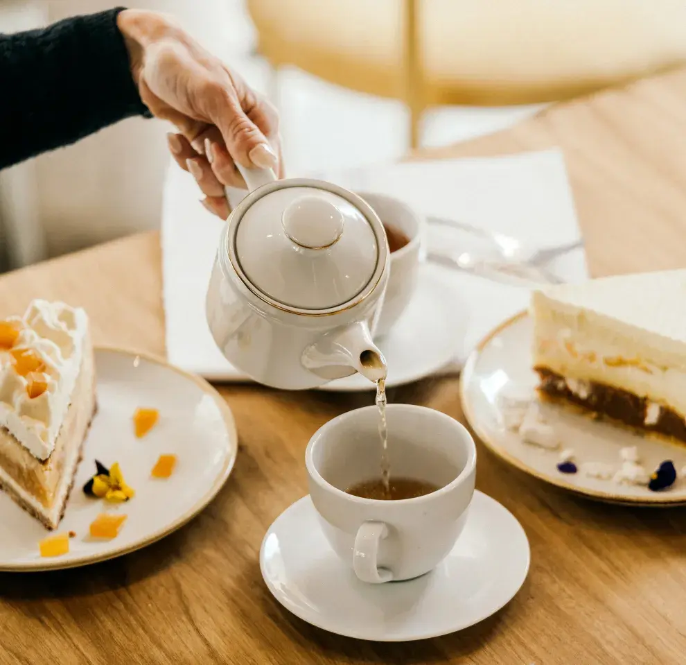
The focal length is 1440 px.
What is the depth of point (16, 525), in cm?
83.6
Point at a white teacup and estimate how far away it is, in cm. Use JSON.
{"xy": [392, 521], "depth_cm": 73.3}
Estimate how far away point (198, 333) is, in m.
1.022
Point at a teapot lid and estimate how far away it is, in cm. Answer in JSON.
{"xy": [307, 245], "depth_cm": 72.7}
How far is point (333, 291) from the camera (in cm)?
73.5
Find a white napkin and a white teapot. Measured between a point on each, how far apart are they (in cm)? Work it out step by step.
White napkin: pixel (418, 184), depth ≈ 122.5 cm
White teapot: pixel (299, 284), depth ≈ 73.3 cm
Offset in the image plane ≈ 13.3 cm
Depth offset = 122.5 - 73.3 = 49.2 cm
Total distance = sqrt(offset in the image plane^2 + depth offset^2) = sqrt(13.3^2 + 49.2^2) = 51.0 cm
